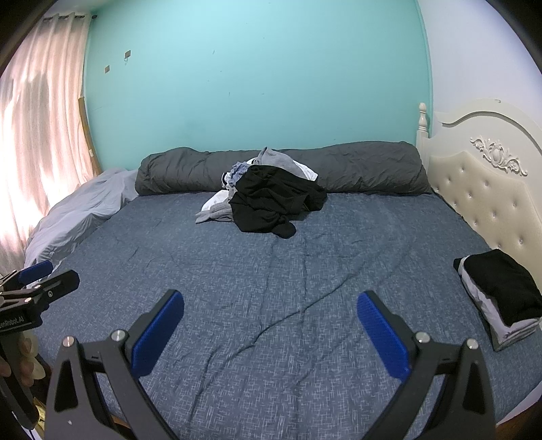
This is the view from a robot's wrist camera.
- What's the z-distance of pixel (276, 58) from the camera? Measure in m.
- 0.966 m.
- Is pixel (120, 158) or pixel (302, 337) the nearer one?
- Pixel (302, 337).
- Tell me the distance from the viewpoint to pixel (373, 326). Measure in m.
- 0.089 m.
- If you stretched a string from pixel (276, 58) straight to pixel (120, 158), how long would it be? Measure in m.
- 1.522 m.
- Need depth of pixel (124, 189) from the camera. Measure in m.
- 1.125 m.
